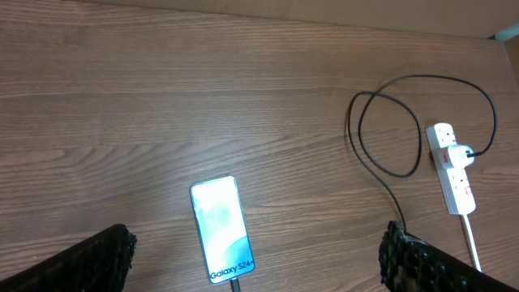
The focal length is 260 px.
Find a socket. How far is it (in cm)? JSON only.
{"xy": [458, 195], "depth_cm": 57.7}
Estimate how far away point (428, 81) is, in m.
0.663
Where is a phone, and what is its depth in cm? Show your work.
Location: (215, 197)
Endpoints: (199, 235), (245, 224)
Span in pixels = √((245 - 199)² + (235 - 224)²) = 47 px
Actual span ≈ 7.4 cm
Depth = focal length · actual span / span in pixels = 260 · 7.4 / 47 = 40.9 cm
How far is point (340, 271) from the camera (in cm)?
48.2
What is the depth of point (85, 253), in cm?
7.3
